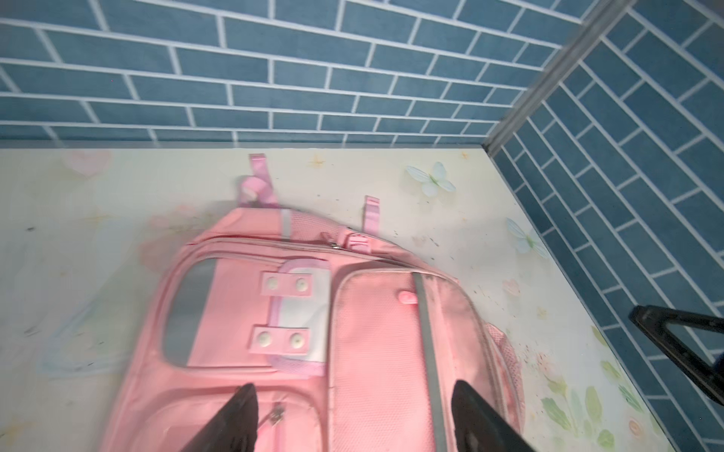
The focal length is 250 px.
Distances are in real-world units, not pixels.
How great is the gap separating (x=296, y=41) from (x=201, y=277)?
32.9cm

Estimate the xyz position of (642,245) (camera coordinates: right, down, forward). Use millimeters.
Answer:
(538, 1, 470)

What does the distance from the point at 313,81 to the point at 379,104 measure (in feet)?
0.48

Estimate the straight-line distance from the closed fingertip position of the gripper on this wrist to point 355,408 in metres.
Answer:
0.18

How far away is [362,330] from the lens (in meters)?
0.28

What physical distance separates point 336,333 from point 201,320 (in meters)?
0.14

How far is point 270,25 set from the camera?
0.34m

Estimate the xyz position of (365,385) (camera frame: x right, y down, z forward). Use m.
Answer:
(0.013, 0.135, 0.260)

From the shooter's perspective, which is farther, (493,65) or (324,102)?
(493,65)

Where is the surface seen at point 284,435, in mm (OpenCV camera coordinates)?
(-64, 164, 233)

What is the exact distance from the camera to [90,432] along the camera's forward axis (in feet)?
0.79

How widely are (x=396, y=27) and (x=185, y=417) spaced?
0.54m

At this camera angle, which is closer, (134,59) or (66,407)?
(66,407)

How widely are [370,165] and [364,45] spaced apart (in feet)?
0.62

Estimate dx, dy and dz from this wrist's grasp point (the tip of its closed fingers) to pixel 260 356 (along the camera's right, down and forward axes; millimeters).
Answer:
(-93, 55, 163)

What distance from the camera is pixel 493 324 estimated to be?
17.20 inches

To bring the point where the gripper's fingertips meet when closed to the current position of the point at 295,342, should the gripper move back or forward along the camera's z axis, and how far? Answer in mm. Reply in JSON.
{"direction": "forward", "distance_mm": 176}

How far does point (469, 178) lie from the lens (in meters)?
0.60

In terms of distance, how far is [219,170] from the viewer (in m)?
0.41

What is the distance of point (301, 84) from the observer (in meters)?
0.42

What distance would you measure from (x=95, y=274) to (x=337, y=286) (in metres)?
0.28

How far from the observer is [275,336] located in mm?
269

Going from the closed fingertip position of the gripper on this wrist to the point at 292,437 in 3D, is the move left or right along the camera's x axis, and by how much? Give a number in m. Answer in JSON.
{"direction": "left", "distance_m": 0.055}

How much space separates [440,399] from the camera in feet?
0.85

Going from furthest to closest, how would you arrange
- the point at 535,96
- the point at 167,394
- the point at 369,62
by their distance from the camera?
1. the point at 535,96
2. the point at 369,62
3. the point at 167,394

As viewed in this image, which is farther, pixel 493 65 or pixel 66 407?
pixel 493 65

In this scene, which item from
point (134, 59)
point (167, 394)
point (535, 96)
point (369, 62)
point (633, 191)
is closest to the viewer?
point (167, 394)
